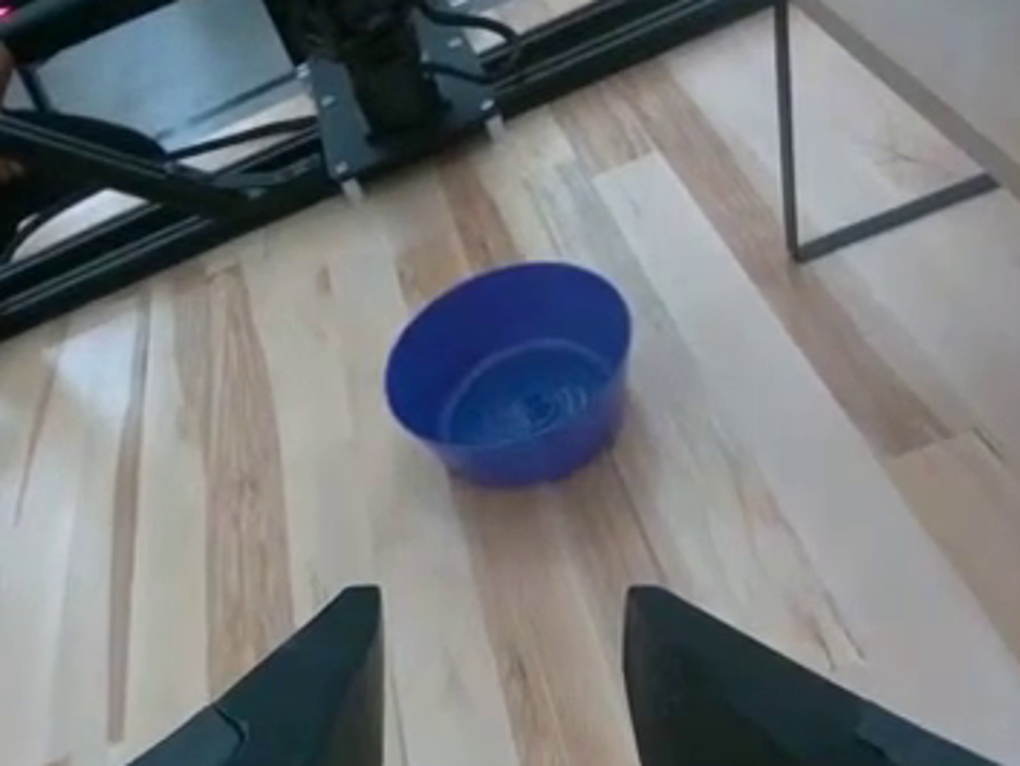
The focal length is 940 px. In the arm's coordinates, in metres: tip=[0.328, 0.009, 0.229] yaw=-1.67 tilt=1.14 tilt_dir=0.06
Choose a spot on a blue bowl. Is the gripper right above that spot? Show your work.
Blue bowl: pixel (510, 354)
Where the gripper would land: below the picture
Gap right in the picture ≈ -0.038 m
Gap up in the picture ≈ 0.314 m
Picture right, in the arm's axes = (cos(yaw), sin(yaw)) = (cos(-1.67), sin(-1.67)) = (-0.099, -0.995)
Picture up, in the arm's axes = (-sin(yaw), cos(yaw)) = (0.995, -0.099)
Move = gap right × picture right + gap up × picture up = -0.038 × (-0.099, -0.995) + 0.314 × (0.995, -0.099) = (0.316, 0.007) m
Target = tip + move = (0.328, 0.009) + (0.316, 0.007) = (0.644, 0.016) m
Distance to move = √(0.316² + 0.007²) = 0.316 m
Lined up (within 0.02 m)? 0.316 ≥ 0.02, so no
